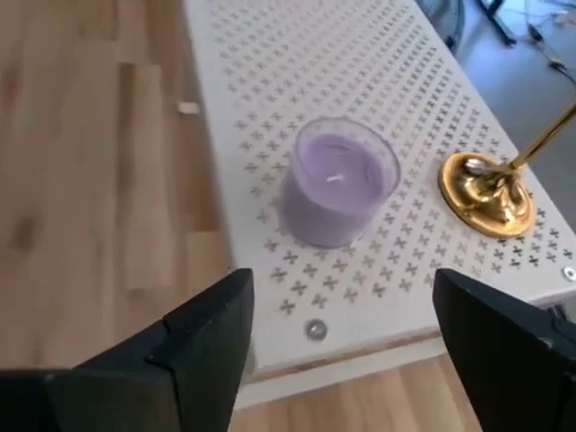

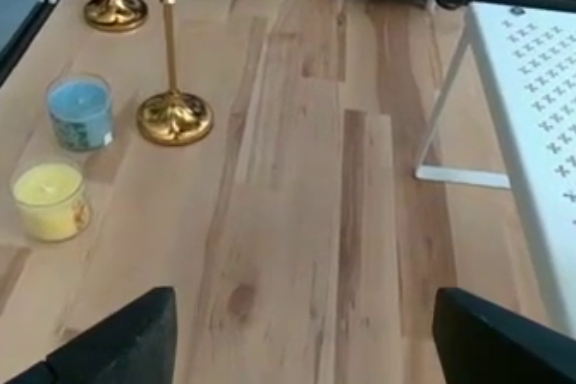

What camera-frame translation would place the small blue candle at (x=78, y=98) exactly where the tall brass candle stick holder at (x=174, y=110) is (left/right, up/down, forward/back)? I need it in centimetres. 7.4 cm right / 0.5 cm down / 2.8 cm forward
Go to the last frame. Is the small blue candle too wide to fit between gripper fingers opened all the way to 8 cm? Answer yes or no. No
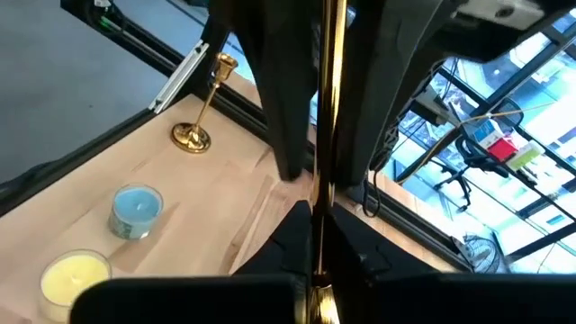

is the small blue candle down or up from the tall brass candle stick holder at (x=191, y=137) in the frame Down
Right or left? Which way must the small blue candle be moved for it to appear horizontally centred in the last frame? Right
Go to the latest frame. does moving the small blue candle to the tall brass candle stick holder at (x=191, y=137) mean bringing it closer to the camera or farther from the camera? Farther
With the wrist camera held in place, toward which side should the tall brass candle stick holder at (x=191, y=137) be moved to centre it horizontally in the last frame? Right
